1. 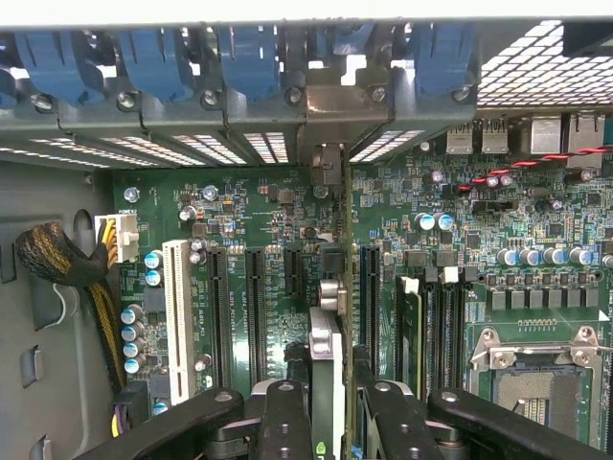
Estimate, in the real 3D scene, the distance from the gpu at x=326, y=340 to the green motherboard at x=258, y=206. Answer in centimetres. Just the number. 9.3
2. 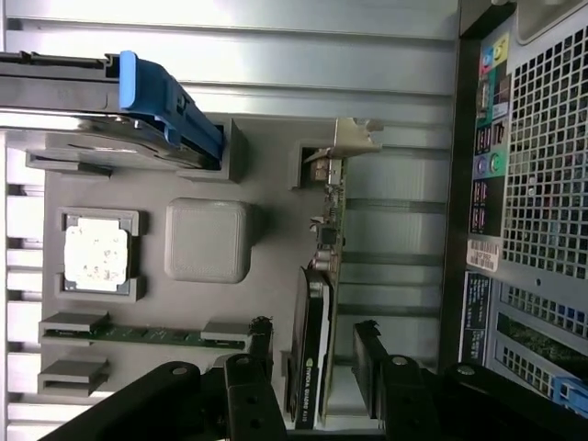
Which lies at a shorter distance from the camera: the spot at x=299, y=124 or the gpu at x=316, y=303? gpu at x=316, y=303
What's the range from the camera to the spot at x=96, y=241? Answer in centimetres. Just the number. 24.9
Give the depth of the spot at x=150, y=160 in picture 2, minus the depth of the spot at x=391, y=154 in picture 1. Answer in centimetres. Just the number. 2.8
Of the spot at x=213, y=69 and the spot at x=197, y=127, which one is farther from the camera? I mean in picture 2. spot at x=213, y=69
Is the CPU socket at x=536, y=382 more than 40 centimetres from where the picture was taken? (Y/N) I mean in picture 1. N
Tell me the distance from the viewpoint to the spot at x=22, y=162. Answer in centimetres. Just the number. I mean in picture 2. 26.5
